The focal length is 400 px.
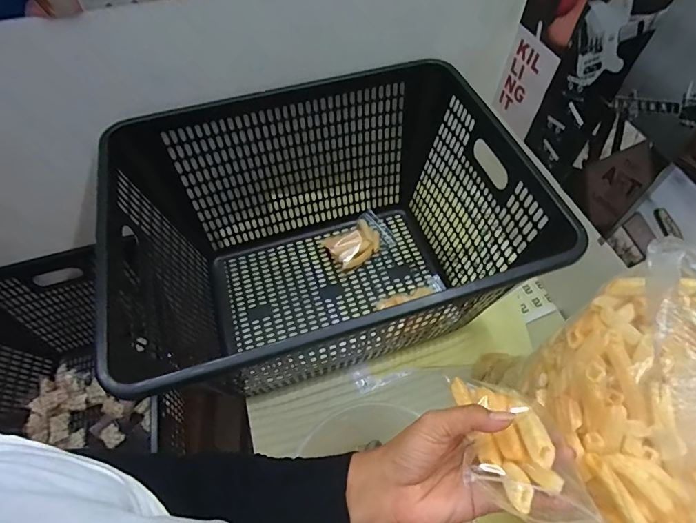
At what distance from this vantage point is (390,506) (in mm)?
302

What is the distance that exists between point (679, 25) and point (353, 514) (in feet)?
1.975

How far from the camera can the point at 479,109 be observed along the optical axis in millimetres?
612

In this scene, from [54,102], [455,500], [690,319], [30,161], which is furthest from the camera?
[30,161]

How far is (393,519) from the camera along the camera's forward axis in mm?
300

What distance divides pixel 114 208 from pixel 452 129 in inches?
21.52

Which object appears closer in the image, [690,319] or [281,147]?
[690,319]

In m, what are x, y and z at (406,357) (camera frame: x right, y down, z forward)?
(0.107, 0.174, 0.723)

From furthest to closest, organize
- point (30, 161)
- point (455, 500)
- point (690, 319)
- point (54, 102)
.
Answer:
point (30, 161)
point (54, 102)
point (455, 500)
point (690, 319)

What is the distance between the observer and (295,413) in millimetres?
684

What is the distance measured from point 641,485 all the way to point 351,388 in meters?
0.459

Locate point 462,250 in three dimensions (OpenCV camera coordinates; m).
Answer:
(0.214, -0.020, 0.743)

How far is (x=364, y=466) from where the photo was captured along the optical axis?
324 mm

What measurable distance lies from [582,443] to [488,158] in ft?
1.387

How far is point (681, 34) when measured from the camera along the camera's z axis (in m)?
0.442

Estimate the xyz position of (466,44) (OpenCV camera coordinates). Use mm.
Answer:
(211, -386, 708)

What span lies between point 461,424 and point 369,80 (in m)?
0.569

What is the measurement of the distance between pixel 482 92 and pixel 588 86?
0.786 feet

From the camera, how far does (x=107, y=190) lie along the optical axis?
21.13 inches

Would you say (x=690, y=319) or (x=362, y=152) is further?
(x=362, y=152)

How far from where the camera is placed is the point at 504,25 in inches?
26.85

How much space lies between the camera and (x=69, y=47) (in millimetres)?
465

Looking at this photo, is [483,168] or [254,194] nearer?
[483,168]
